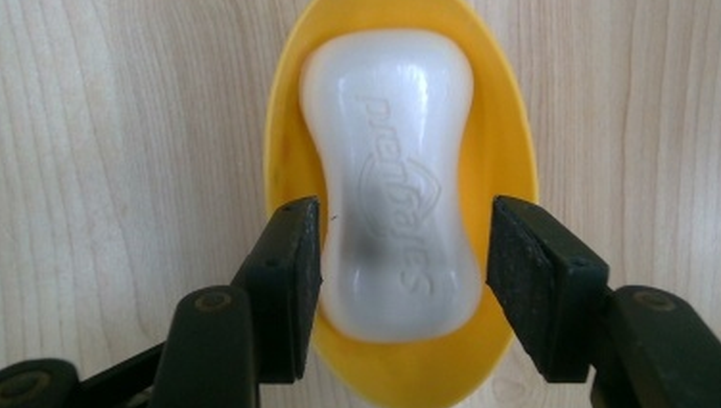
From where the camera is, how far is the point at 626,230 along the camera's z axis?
0.173 metres

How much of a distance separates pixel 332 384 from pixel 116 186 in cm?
12.1

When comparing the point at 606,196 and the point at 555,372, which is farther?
the point at 606,196

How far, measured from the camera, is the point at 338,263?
0.109 metres

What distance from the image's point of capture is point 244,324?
0.204 feet

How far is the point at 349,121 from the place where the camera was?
10.2 centimetres

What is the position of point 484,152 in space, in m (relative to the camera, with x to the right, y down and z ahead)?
(0.041, -0.017, 0.138)

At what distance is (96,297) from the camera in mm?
174

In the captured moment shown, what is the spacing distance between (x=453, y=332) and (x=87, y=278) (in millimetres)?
149

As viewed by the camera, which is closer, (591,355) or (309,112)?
(591,355)

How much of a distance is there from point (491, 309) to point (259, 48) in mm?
128

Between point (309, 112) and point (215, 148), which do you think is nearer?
point (309, 112)

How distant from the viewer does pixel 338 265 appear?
0.359ft

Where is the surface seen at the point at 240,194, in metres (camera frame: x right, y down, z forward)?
(-0.048, -0.004, 0.170)

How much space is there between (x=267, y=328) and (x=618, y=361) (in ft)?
0.189

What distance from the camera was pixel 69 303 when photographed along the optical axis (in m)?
0.175

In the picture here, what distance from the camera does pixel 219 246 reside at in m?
0.173
